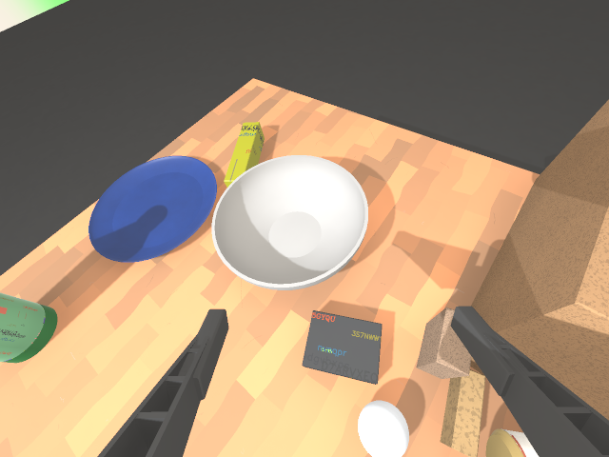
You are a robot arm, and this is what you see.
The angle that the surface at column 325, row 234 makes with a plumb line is 68°.
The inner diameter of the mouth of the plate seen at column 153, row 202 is 17.7 centimetres.
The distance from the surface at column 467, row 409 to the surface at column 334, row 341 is 10.8 centimetres.
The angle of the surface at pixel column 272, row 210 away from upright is 67°.
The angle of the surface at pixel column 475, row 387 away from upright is 90°.
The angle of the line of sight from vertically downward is 32°.
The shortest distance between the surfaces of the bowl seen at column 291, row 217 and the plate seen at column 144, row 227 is 3.9 centimetres.
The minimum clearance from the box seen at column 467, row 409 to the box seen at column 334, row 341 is 5.7 centimetres.
